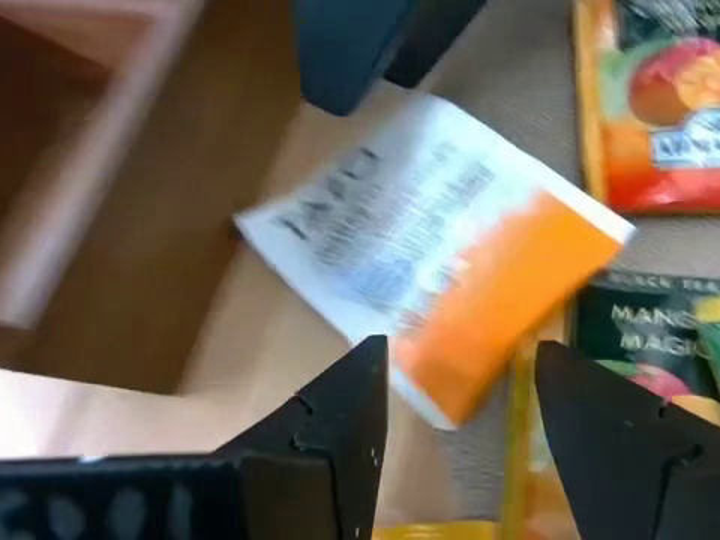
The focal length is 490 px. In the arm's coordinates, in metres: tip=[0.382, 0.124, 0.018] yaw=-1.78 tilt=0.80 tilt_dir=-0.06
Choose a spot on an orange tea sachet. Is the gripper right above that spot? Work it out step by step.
Orange tea sachet: at (717, 128)
Spot straight below the gripper: (469, 361)
Offset right in the picture: about 0.065 m
Offset up in the picture: about 0.055 m
Picture right, in the arm's axes = (cos(yaw), sin(yaw)) = (cos(-1.78), sin(-1.78)) = (-0.208, -0.978)
Picture up, in the arm's axes = (-sin(yaw), cos(yaw)) = (0.978, -0.208)
Move = offset right * picture right + offset up * picture up = 0.065 * (-0.208, -0.978) + 0.055 * (0.978, -0.208) = (0.040, -0.075) m
Target = tip + move = (0.382, 0.124) + (0.040, -0.075) = (0.422, 0.049) m
Length of the move = sqrt(0.040^2 + (-0.075)^2) = 0.085 m
Lined up (within 0.02 m)? 0.085 >= 0.02, so no
